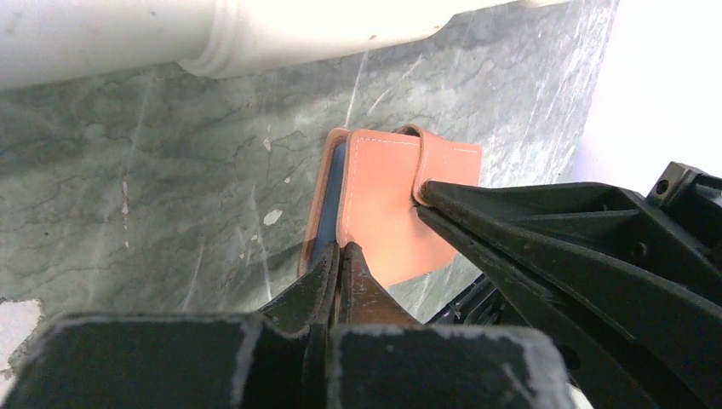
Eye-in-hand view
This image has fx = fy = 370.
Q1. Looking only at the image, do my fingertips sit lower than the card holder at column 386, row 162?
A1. Yes.

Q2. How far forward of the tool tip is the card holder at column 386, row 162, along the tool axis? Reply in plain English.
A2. For the fingertips to be even with the card holder at column 386, row 162, the arm must advance 2.7 cm.

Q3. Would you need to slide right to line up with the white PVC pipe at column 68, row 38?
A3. No

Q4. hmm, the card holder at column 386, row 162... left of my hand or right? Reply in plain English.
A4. The card holder at column 386, row 162 is positioned to the gripper's right.

